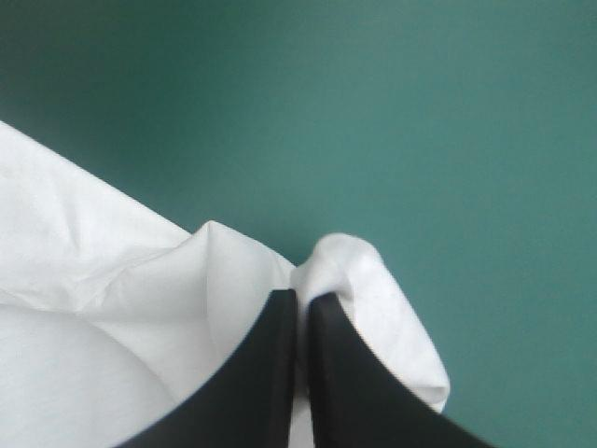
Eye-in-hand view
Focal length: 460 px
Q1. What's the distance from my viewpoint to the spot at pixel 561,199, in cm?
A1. 22.6 centimetres, roughly.

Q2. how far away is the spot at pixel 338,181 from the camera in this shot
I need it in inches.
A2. Roughly 8.7 inches from the viewpoint.

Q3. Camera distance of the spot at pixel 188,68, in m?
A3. It's 0.224 metres away.

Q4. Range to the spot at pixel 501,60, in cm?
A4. It's 23.7 centimetres away.

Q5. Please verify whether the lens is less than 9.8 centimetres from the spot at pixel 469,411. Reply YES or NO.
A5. NO

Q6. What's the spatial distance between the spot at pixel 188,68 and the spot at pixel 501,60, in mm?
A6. I get 157 millimetres.

